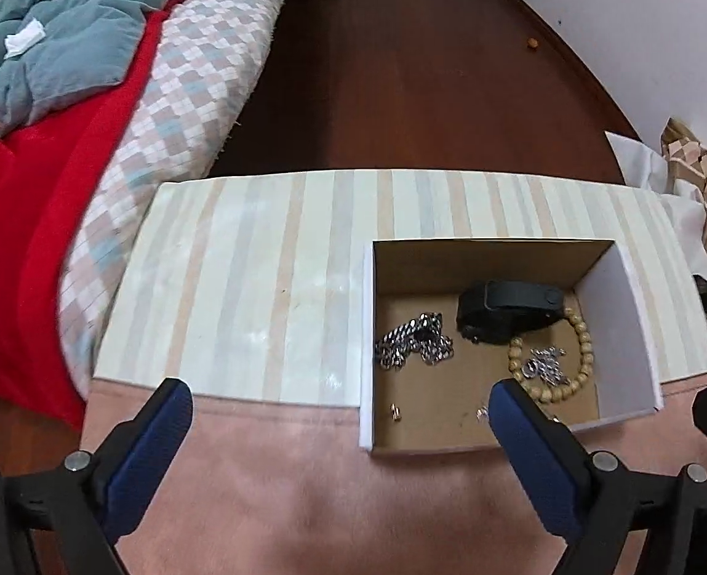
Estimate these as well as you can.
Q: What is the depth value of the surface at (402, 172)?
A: 34.6 centimeters.
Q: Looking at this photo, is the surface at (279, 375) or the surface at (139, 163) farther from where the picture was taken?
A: The surface at (139, 163).
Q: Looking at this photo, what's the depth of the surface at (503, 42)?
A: 130.5 centimeters.
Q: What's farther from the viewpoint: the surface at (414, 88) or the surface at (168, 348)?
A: The surface at (414, 88).
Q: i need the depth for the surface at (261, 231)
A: 32.4 centimeters.
